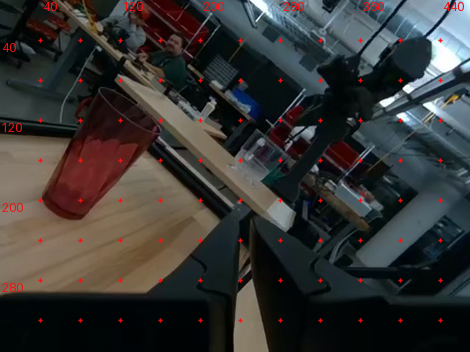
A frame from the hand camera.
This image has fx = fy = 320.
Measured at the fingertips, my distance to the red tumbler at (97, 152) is 0.310 meters.
